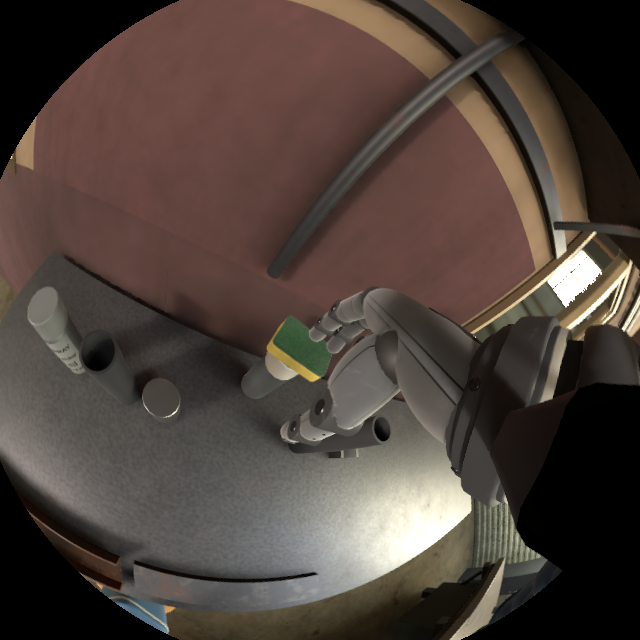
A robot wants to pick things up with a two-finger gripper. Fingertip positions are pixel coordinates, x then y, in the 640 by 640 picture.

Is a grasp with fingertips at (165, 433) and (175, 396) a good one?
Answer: No

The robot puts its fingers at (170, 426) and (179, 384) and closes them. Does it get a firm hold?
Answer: Yes

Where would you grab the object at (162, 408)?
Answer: [[148, 416], [180, 389]]

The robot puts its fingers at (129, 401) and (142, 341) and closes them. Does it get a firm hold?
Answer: No

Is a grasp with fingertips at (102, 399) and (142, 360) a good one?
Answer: No

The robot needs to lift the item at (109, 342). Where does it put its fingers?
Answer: [[84, 379], [124, 342]]

